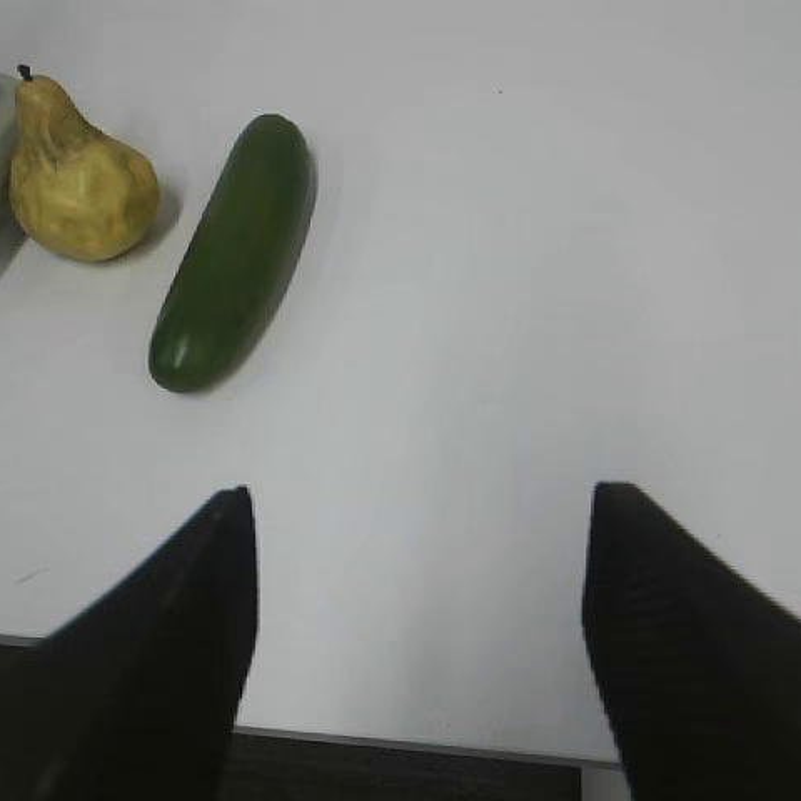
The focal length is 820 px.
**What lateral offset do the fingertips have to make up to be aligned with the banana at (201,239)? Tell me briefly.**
I can't tell, because I don't see any banana.

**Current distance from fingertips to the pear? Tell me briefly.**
From the end effector fingertips to the pear it is 361 mm.

